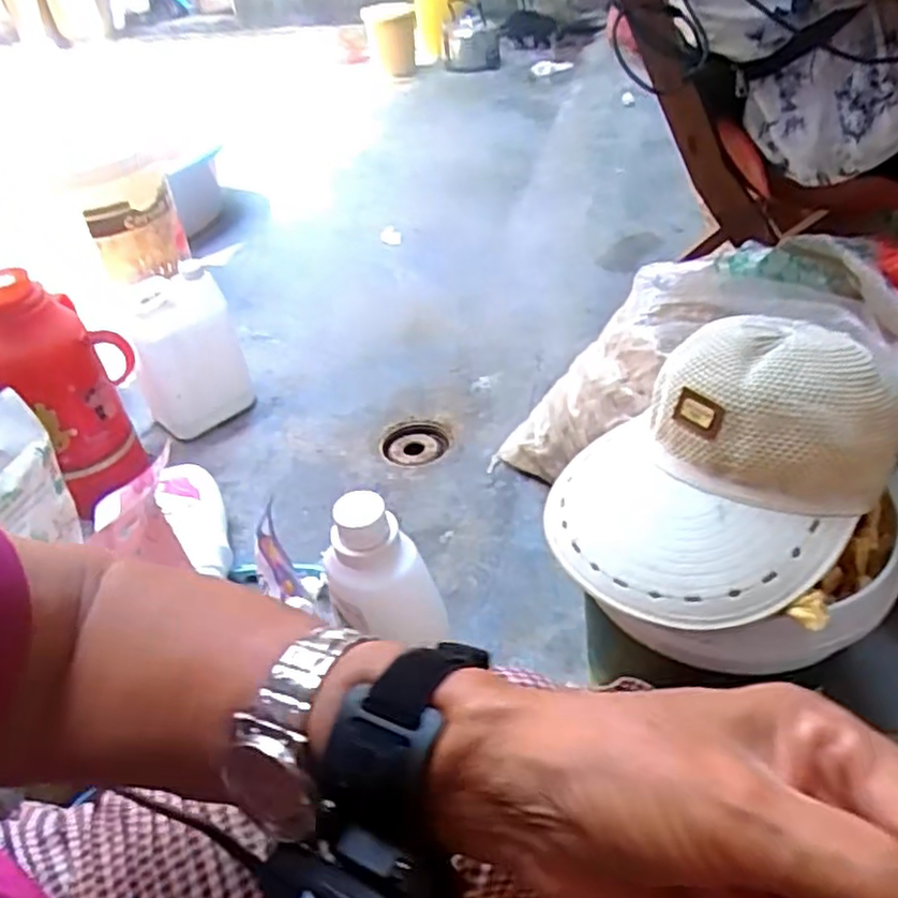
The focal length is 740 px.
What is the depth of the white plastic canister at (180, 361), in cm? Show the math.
Opposite edges: (152, 277), (205, 433)
Physical size ≈ 28.8 cm
Size in pixels = √((205 - 152)² + (433 - 277)²) = 165 px
Distance from the camera = focal length · physical size / size in pixels = 740 · 28.8 / 165 = 129.2 cm
